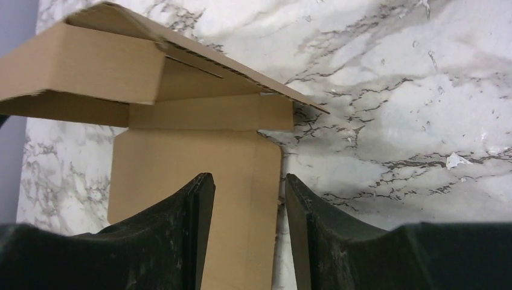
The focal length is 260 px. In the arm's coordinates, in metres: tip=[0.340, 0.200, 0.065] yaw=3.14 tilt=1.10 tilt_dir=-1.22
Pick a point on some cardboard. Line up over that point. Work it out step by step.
Cardboard: pixel (109, 70)
Spot straight below the gripper: (291, 179)
Gap right in the picture ≈ -0.010 m
Gap up in the picture ≈ 0.042 m
Picture right, in the arm's axes = (cos(yaw), sin(yaw)) = (cos(3.14), sin(3.14)) = (-1.000, 0.002)
Picture up, in the arm's axes = (-sin(yaw), cos(yaw)) = (-0.002, -1.000)
Move = gap right × picture right + gap up × picture up = -0.010 × (-1.000, 0.002) + 0.042 × (-0.002, -1.000) = (0.010, -0.042) m
Goal = tip + move = (0.340, 0.200) + (0.010, -0.042) = (0.350, 0.158) m
Length of the move = √(0.010² + (-0.042)²) = 0.043 m
Lined up already (within 0.02 m)? 0.043 ≥ 0.02, so no
